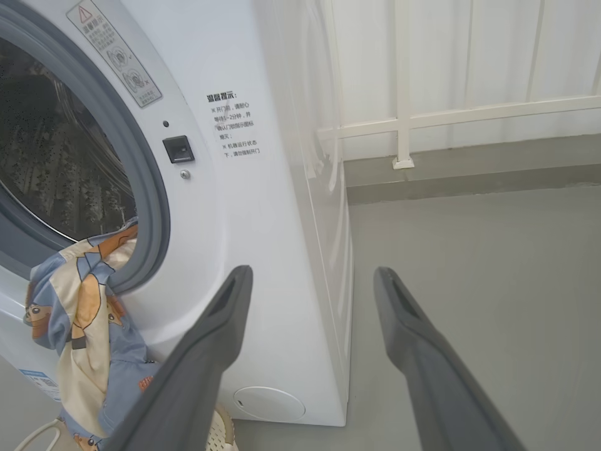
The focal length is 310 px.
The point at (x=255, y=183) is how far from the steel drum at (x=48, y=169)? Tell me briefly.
They're about 57.1 cm apart.
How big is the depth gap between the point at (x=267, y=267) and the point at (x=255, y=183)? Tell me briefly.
Around 4.4 cm, I think.
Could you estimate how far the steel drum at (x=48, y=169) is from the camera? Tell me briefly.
About 59.7 cm from the camera.
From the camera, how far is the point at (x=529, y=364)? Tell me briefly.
It's roughly 48.6 cm from the lens.
